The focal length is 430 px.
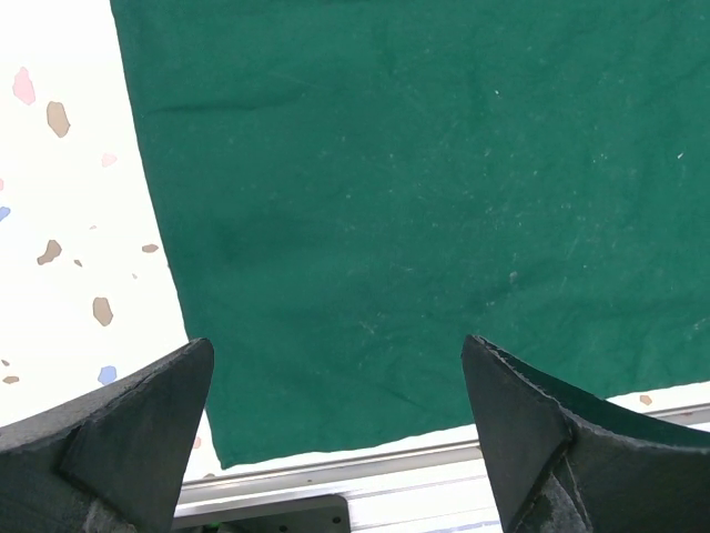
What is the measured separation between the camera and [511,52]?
26.7 centimetres

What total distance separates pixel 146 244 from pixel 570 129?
11.22 inches

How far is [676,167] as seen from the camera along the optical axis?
29.7 cm

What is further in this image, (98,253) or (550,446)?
(98,253)

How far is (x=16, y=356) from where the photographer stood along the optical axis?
0.28 m

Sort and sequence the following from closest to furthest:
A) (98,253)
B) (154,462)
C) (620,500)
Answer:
(620,500), (154,462), (98,253)

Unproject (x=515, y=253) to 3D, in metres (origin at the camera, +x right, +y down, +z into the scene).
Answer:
(0.106, -0.011, 0.298)

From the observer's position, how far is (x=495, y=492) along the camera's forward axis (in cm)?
11.6

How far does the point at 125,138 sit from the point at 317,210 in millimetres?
122

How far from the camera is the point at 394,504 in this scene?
0.34 metres

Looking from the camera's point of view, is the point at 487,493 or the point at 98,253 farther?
the point at 487,493

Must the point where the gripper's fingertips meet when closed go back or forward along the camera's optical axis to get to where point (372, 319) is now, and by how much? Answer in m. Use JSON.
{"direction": "forward", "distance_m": 0.149}

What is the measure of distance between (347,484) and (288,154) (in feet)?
0.81

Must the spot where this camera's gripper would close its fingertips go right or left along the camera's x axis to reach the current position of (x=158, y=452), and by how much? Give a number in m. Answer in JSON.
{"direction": "left", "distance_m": 0.042}

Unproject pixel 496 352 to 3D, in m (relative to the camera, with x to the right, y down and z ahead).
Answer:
(0.038, 0.023, 0.121)

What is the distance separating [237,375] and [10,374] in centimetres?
14.8

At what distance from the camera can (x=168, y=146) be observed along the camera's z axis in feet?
0.85

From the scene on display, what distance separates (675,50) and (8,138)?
16.39 inches

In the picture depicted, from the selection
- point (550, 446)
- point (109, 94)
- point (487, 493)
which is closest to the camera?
point (550, 446)

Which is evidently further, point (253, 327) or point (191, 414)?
point (253, 327)

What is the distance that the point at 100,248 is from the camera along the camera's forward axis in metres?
0.27

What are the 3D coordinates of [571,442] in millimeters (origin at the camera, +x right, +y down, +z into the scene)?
(37, 30, 75)

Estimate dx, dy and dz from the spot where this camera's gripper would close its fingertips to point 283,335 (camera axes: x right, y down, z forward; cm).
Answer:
(-4.5, 2.0, 14.6)

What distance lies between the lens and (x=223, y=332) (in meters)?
0.29

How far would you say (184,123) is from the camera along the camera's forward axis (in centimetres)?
25.8

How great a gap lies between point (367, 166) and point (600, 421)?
0.22m

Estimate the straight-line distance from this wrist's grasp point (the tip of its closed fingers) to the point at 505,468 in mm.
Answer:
65
